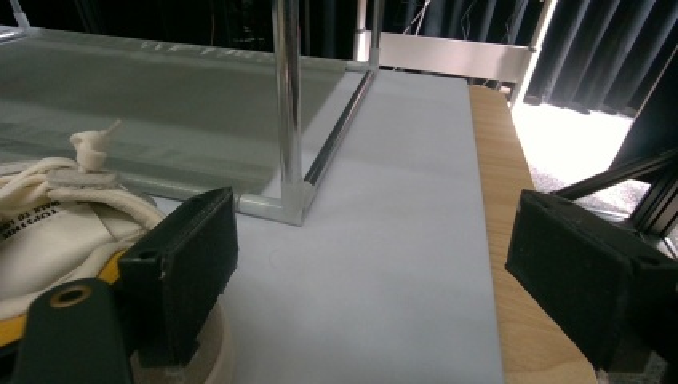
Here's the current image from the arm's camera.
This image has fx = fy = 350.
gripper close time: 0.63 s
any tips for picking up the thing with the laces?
Grip it by its firm body and keep the loose laces from snagging.
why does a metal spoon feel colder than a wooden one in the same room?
Metal conducts heat away from your hand faster than wood does.
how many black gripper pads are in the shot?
There are two black gripper pads.
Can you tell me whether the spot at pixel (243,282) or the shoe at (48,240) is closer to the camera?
the shoe at (48,240)
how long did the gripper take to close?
0.63 s
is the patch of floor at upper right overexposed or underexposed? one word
Overexposed
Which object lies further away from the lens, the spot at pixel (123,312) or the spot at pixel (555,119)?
the spot at pixel (555,119)
